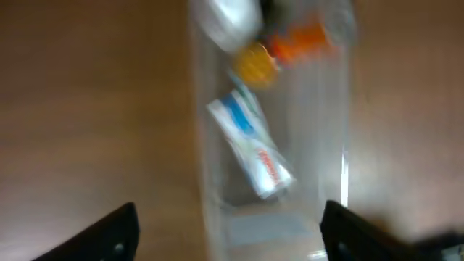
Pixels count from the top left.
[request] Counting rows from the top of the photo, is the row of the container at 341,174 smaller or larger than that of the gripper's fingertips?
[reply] smaller
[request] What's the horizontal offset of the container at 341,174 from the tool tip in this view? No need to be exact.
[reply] right by 16 centimetres
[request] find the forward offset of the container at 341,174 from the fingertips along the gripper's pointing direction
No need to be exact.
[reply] roughly 21 centimetres
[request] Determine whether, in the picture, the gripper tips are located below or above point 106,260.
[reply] above
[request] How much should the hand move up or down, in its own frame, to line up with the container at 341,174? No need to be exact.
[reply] down by 14 centimetres
